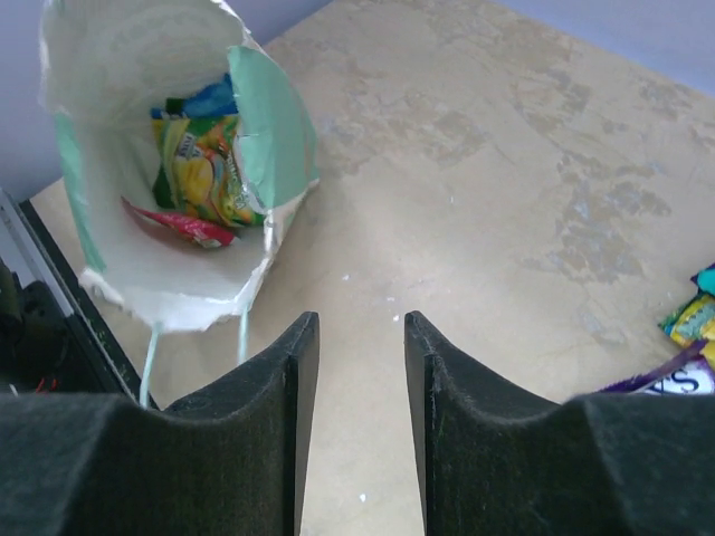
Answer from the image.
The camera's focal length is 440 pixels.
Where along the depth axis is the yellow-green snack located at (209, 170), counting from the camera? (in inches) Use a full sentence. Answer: From the lens, the yellow-green snack located at (209, 170) is about 17.4 inches away.
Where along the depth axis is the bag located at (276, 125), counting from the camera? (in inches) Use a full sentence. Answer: From the lens, the bag located at (276, 125) is about 12.3 inches away.
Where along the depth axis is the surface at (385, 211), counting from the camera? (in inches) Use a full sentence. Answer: From the lens, the surface at (385, 211) is about 19.9 inches away.
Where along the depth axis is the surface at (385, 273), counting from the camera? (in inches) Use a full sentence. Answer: From the lens, the surface at (385, 273) is about 18.4 inches away.
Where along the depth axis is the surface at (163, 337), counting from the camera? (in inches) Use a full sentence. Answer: From the lens, the surface at (163, 337) is about 18.3 inches away.
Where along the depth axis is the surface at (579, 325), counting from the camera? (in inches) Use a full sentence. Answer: From the lens, the surface at (579, 325) is about 16.2 inches away.
